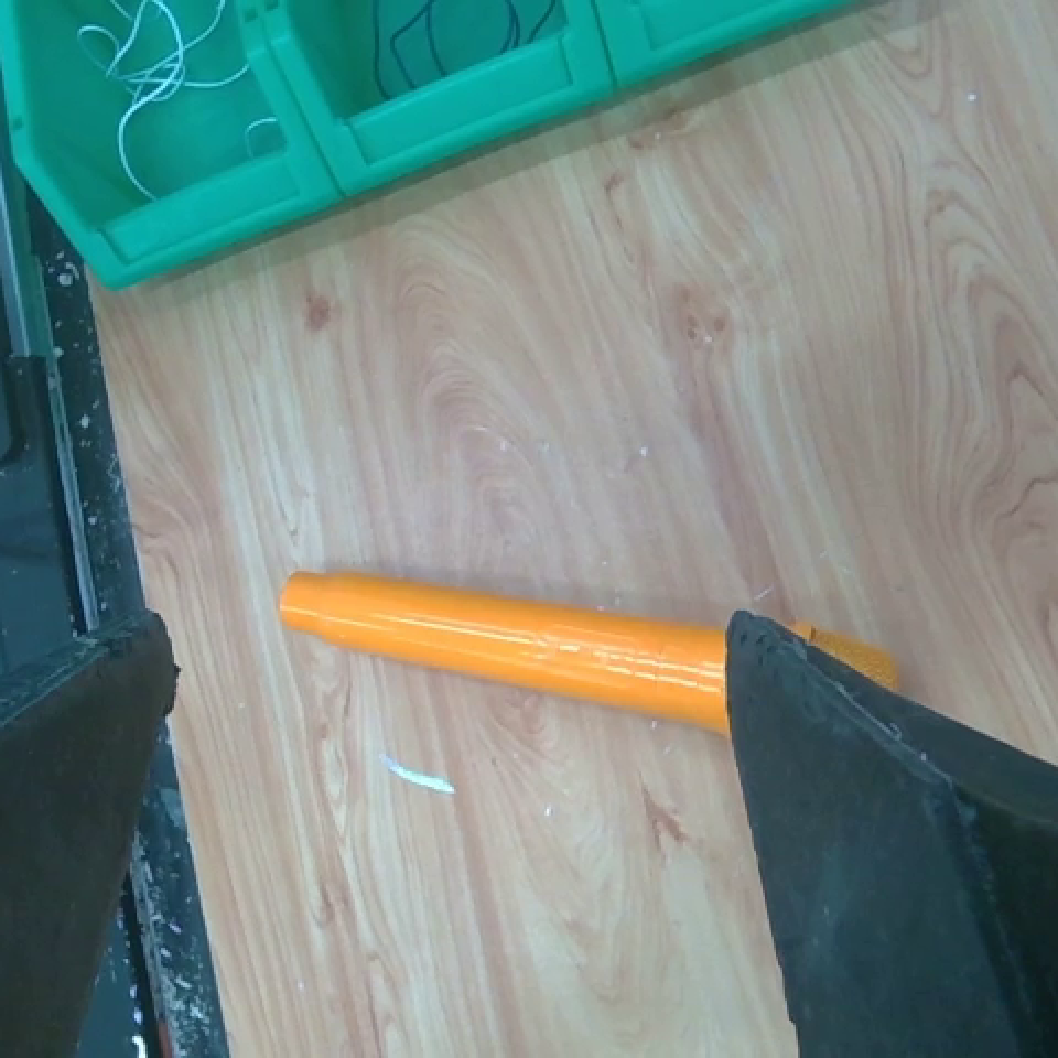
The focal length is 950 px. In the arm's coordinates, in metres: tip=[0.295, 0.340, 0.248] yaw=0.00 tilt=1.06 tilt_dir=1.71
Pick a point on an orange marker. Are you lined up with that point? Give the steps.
Orange marker: at (631, 662)
Spot straight below the gripper: (598, 662)
Error right in the picture ≈ 0.011 m
Error up in the picture ≈ 0.000 m
Picture right, in the arm's axes = (cos(yaw), sin(yaw)) = (cos(0.00), sin(0.00)) = (1.000, 0.000)
Picture up, in the arm's axes = (-sin(yaw), cos(yaw)) = (0.000, 1.000)
Move = error right × picture right + error up × picture up = 0.011 × (1.000, 0.000) + 0.000 × (0.000, 1.000) = (0.011, 0.000) m
Goal = tip + move = (0.295, 0.340) + (0.011, 0.000) = (0.306, 0.340) m
Length of the move = √(0.011² + 0.000²) = 0.011 m
Lined up (within 0.02 m)? 0.011 < 0.02, so yes
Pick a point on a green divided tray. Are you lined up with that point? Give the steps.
Green divided tray: at (221, 144)
Spot straight below the gripper: (598, 662)
Error right in the picture ≈ -0.180 m
Error up in the picture ≈ 0.249 m
Picture right, in the arm's axes = (cos(yaw), sin(yaw)) = (cos(0.00), sin(0.00)) = (1.000, 0.000)
Picture up, in the arm's axes = (-sin(yaw), cos(yaw)) = (0.000, 1.000)
Move = error right × picture right + error up × picture up = -0.180 × (1.000, 0.000) + 0.249 × (0.000, 1.000) = (-0.180, 0.249) m
Goal = tip + move = (0.295, 0.340) + (-0.180, 0.249) = (0.115, 0.589) m
Length of the move = √((-0.180)² + 0.249²) = 0.307 m
Lined up (within 0.02 m)? 0.307 ≥ 0.02, so no
